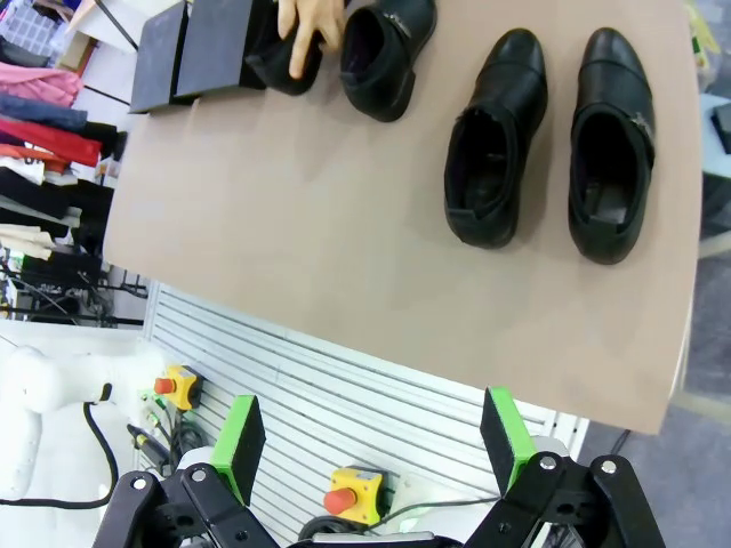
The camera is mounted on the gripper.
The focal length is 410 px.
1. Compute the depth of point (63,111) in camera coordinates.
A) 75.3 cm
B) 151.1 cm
B) 151.1 cm
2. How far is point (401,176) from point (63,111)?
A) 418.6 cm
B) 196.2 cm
B) 196.2 cm
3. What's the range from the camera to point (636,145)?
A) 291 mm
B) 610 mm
A) 291 mm
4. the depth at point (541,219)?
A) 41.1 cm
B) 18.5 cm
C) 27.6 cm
A) 41.1 cm
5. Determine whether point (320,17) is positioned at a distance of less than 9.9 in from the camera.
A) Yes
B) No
B) No
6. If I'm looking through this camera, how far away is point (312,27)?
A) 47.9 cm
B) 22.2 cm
A) 47.9 cm
